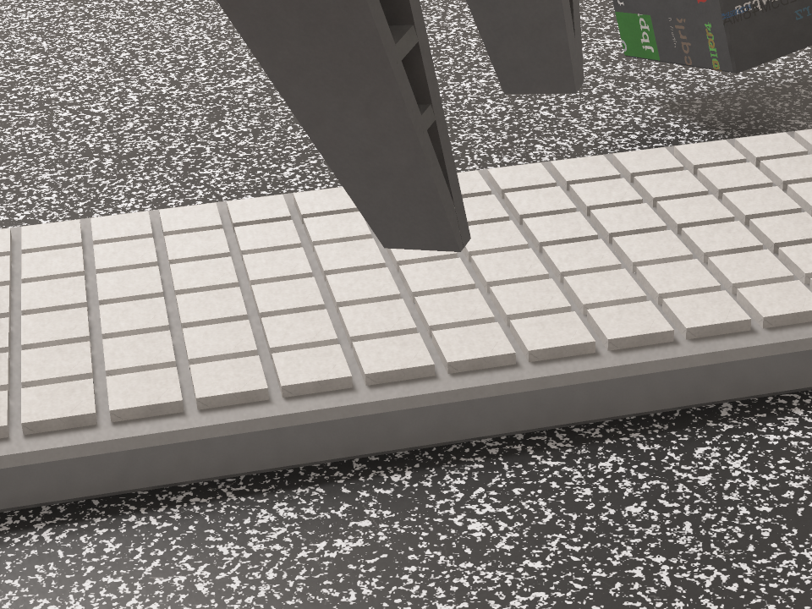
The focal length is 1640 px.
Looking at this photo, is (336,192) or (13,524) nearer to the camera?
(13,524)

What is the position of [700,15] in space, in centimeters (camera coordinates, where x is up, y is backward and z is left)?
(9.0, -51.2, -9.2)

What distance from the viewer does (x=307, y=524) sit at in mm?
345

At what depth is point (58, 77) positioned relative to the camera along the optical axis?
626 mm

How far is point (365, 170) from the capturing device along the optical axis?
24.0 cm

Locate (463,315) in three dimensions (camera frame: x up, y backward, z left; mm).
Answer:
(-3, -392, -14)

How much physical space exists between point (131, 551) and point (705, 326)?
14.1 centimetres

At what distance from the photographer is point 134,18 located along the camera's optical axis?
0.69 metres

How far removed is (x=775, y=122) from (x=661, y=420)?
201 millimetres

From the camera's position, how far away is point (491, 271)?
0.41 metres

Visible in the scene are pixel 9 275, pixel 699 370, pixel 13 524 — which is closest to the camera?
pixel 13 524

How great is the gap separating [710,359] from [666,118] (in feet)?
0.64

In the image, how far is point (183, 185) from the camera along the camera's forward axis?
20.49 inches

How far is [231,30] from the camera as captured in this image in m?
0.67

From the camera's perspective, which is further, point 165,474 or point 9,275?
point 9,275

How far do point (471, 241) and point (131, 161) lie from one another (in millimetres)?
159

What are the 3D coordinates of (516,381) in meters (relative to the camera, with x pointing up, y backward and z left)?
(-0.017, -0.368, -0.025)

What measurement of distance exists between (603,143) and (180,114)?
0.15 metres

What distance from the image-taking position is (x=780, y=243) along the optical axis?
421mm

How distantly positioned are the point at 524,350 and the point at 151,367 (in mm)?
86

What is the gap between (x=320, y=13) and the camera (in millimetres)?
217

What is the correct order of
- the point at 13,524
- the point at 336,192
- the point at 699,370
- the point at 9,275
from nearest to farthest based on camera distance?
the point at 13,524 → the point at 699,370 → the point at 9,275 → the point at 336,192

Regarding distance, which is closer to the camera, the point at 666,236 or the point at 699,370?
the point at 699,370
